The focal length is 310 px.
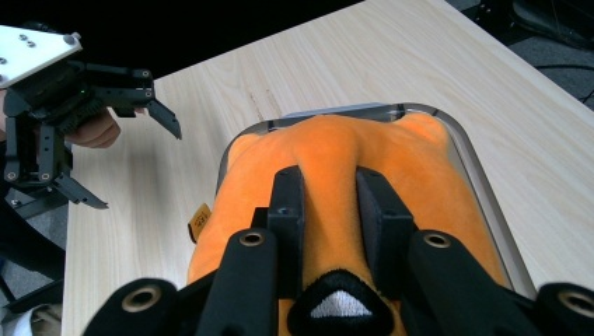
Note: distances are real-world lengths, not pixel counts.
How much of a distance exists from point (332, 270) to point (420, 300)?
0.022 m

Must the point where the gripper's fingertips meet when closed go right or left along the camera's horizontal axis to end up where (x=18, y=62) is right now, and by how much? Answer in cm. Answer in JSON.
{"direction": "left", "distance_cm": 20.8}

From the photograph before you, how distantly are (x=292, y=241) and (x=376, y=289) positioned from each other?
2.4 centimetres

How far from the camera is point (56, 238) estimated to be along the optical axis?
1.145 metres

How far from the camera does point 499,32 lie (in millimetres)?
1415

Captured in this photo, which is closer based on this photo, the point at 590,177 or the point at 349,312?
the point at 349,312

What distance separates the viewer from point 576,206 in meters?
0.283

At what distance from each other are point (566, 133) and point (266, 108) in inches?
13.55

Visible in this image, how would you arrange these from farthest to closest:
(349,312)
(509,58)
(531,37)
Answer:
(531,37) → (509,58) → (349,312)

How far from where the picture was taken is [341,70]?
429mm

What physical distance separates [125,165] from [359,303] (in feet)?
1.334

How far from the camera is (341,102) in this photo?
1.305ft

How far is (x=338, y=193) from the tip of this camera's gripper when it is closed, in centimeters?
2.3

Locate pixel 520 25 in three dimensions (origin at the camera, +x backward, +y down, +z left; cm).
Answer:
(-137.8, -64.9, -101.9)

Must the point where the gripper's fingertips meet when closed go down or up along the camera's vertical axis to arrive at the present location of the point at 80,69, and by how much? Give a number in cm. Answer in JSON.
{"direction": "up", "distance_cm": 9.5}

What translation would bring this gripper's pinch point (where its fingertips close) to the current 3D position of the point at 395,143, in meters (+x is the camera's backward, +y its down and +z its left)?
(-0.011, -0.017, -0.031)

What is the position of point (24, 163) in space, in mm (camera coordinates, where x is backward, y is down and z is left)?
(-249, -4, 224)

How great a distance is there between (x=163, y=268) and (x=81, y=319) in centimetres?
8.9

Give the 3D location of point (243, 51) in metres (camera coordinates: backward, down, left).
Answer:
(-0.488, -0.188, 0.086)

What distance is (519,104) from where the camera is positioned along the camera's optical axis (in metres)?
0.354

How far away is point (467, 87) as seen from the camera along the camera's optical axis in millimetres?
380

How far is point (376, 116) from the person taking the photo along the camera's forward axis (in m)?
0.221

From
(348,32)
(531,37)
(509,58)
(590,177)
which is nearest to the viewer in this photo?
(590,177)

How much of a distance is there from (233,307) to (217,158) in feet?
1.126

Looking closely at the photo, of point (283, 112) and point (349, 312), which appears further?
point (283, 112)

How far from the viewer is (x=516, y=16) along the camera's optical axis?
53.50 inches
